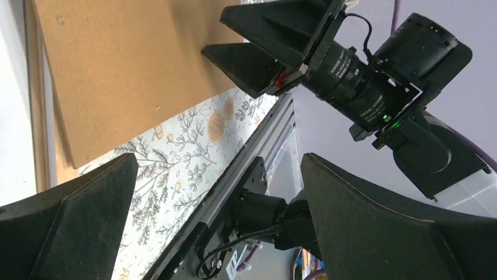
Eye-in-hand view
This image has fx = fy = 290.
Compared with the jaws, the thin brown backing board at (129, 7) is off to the left.
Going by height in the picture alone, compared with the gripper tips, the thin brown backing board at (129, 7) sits higher.
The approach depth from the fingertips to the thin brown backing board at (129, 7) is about 14.2 centimeters.
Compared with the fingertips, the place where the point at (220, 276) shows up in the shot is lower.
